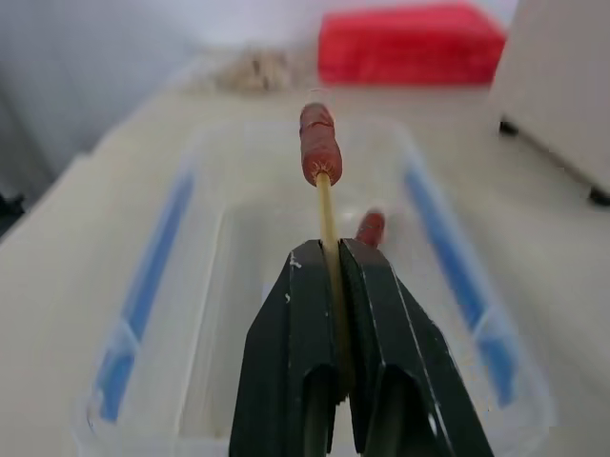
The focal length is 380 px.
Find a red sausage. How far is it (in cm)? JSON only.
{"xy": [320, 154], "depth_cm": 12.4}
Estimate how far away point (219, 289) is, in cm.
22.9
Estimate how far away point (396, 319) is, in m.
0.064
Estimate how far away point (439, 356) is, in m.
0.060
